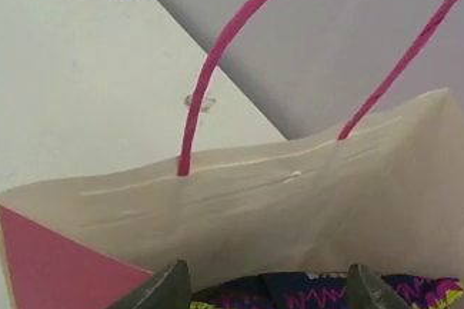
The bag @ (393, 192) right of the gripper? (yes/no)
yes
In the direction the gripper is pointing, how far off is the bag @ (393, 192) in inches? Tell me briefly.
Approximately 4.8 inches.
